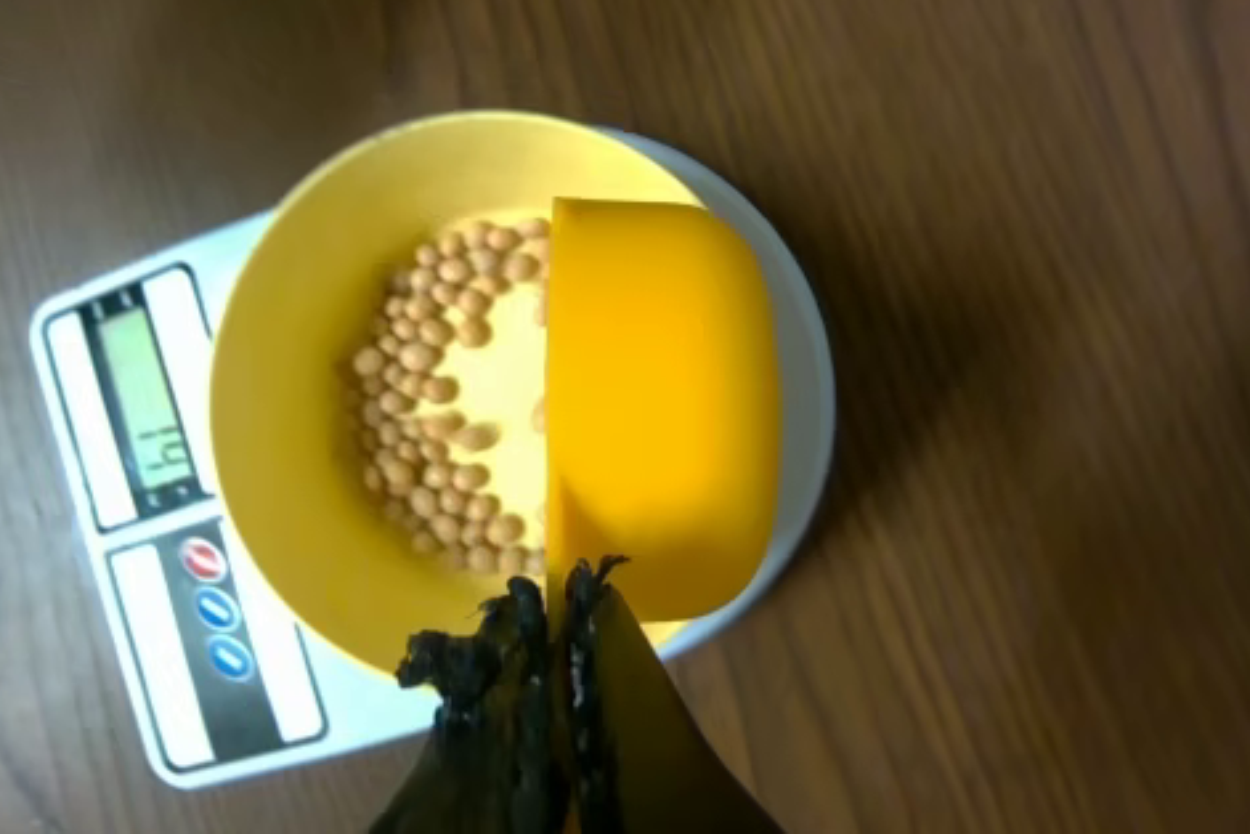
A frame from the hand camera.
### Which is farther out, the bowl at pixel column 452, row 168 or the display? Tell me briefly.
Looks like the display.

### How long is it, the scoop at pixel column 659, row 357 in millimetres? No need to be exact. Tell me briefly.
About 59mm.

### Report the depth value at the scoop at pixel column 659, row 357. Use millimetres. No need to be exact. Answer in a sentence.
The scoop at pixel column 659, row 357 sits about 115mm away.

